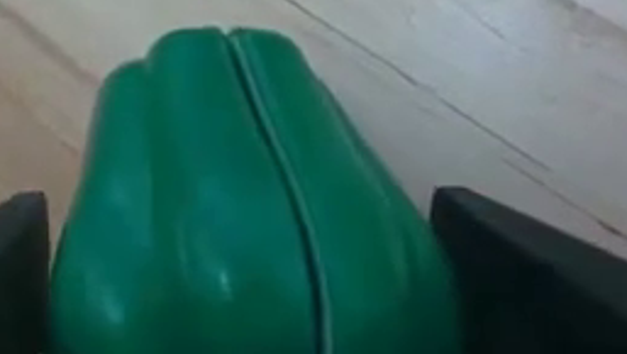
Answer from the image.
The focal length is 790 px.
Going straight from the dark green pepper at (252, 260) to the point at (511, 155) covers 4.9 cm.
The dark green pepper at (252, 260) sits 8.1 cm from the camera.
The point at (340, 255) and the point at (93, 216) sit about 2.7 cm from each other.
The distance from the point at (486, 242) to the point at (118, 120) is 4.5 cm.
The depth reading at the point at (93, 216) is 8.7 cm.
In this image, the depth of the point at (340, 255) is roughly 8.3 cm.
